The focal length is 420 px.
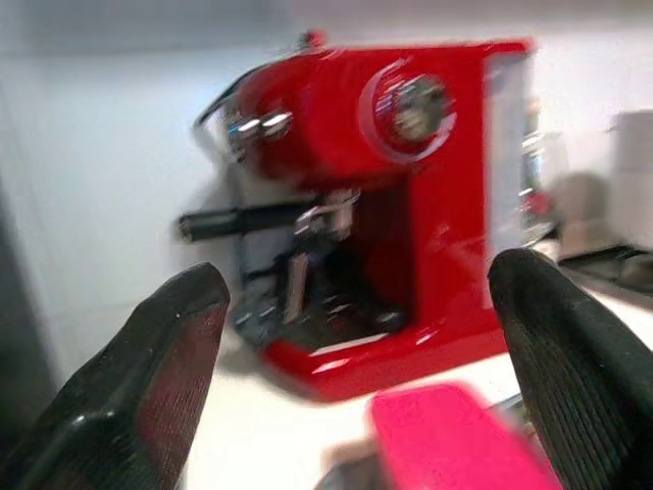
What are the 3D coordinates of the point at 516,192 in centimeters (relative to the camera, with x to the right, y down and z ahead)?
(16.7, -5.0, 37.0)

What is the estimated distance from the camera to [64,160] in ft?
1.481

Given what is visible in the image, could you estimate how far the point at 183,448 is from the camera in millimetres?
75

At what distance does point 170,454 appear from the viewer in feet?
0.227

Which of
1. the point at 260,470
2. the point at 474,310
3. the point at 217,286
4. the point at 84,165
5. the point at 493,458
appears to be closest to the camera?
the point at 217,286

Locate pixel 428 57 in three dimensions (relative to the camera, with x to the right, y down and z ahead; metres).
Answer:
(0.074, -0.142, 0.308)

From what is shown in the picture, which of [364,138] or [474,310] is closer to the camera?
[364,138]

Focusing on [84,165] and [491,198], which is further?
[84,165]

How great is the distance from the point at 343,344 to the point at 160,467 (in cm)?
31.2

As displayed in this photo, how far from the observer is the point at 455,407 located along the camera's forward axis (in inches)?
9.23

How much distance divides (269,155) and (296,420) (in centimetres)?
21.5

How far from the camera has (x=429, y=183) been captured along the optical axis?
33.6 cm

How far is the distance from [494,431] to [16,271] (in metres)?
0.417

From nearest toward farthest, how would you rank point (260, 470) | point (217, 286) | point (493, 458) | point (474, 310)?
point (217, 286) < point (493, 458) < point (260, 470) < point (474, 310)

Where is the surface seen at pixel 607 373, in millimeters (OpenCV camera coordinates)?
(41, 18, 60)

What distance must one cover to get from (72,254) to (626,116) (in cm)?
67.4

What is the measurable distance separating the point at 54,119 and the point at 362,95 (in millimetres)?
351

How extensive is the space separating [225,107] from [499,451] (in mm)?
321

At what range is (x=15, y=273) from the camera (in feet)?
1.241

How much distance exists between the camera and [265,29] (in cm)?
47.9

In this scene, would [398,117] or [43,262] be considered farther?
[43,262]

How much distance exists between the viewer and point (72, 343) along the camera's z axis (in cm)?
48.1

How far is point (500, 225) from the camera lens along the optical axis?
36.6 centimetres
